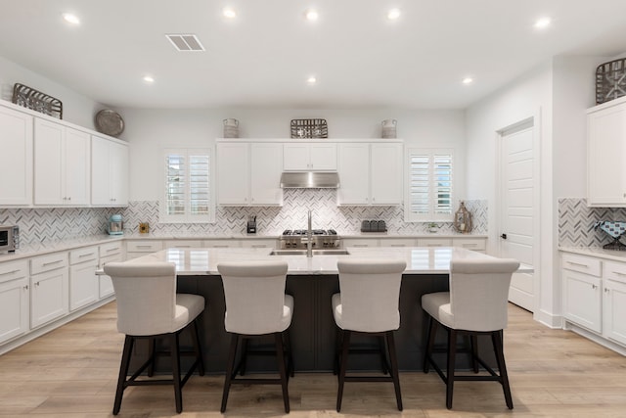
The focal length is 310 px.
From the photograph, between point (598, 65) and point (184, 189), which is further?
point (184, 189)

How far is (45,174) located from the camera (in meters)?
3.66

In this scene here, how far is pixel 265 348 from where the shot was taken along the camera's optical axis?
2543mm

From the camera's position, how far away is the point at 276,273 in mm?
1969

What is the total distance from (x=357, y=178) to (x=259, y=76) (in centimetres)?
218

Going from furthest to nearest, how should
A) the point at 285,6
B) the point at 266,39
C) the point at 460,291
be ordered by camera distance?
the point at 266,39, the point at 285,6, the point at 460,291

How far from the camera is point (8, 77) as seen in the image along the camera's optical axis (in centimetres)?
355

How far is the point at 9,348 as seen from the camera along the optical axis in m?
3.02

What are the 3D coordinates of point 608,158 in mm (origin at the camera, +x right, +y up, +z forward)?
(3070, 528, 3246)

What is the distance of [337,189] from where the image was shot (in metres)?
5.28

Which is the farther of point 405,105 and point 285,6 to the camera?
point 405,105

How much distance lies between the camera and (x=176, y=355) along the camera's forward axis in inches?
82.1

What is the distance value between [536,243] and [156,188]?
18.6 feet

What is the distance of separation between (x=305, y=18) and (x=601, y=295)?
3.82 meters

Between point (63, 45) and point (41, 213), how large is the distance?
2115mm

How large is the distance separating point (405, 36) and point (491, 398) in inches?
126

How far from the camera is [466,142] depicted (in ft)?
18.2

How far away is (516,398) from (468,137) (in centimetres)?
433

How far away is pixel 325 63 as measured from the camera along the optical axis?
367 centimetres

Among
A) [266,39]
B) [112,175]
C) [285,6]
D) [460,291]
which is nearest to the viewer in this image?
[460,291]

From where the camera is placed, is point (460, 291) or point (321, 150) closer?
point (460, 291)

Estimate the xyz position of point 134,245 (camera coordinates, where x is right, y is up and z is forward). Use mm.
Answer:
(-2746, -557, 4812)

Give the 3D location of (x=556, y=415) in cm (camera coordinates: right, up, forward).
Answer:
(160, -136, 206)
